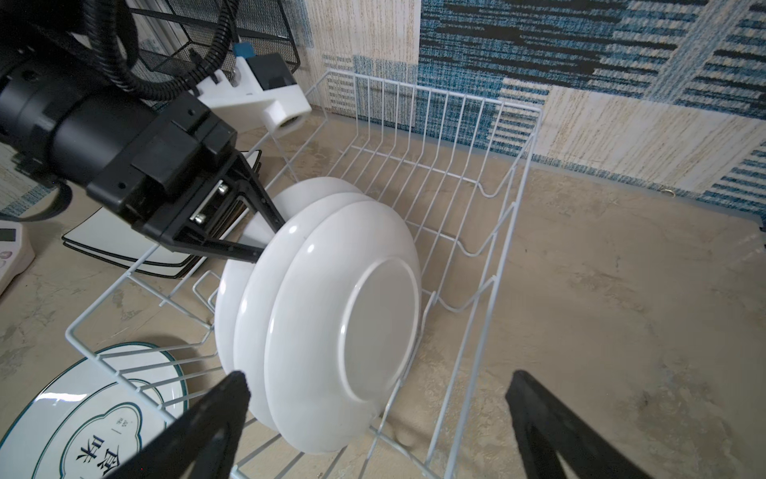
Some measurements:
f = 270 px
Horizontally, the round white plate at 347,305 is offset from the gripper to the left.
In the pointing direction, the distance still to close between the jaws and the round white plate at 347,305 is 86 millimetres.
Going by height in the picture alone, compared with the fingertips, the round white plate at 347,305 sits higher.
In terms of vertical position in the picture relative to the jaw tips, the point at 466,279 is further up.
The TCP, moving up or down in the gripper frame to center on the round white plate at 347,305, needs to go 37 millimetres down.
